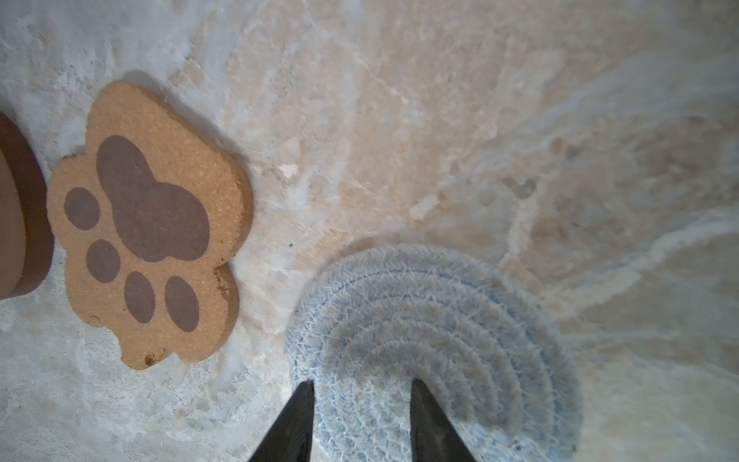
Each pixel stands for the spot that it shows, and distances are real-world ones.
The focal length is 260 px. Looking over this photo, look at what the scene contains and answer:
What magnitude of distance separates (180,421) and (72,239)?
114 millimetres

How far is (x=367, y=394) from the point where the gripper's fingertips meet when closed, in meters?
0.018

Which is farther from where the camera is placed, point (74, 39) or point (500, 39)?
point (74, 39)

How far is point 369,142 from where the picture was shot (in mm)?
97

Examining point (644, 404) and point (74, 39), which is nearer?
point (644, 404)

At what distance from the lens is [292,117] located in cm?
10.4

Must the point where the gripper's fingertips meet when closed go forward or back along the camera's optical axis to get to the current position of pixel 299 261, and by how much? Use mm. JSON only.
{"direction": "forward", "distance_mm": 18}

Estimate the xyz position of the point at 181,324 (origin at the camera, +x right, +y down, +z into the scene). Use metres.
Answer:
(-0.087, 0.037, 0.127)

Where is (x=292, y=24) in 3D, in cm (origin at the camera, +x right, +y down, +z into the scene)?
(-2.5, -7.8, 9.9)

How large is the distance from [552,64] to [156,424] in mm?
250

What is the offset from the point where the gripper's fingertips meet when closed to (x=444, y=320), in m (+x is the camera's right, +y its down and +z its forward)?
(0.032, -0.023, 0.003)

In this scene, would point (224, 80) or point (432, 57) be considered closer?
point (432, 57)

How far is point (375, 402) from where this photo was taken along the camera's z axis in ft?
0.362

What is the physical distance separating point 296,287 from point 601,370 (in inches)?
4.48

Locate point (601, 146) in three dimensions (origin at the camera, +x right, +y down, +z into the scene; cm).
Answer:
(7.4, -2.8, 7.8)

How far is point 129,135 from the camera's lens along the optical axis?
119mm

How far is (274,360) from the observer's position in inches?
4.87

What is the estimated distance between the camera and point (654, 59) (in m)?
0.072

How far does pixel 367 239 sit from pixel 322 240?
0.063 ft

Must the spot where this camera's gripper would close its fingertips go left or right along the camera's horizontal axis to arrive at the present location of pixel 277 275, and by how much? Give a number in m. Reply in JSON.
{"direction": "left", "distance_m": 0.037}

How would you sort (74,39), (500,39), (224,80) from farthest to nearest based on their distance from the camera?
1. (74,39)
2. (224,80)
3. (500,39)

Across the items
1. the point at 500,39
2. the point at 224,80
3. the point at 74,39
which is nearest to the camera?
the point at 500,39

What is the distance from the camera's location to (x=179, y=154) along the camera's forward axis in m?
0.113

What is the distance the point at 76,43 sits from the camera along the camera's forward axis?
0.435ft

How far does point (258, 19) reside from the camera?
103 millimetres

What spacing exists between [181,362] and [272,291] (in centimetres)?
7.4

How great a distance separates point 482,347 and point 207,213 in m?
0.122
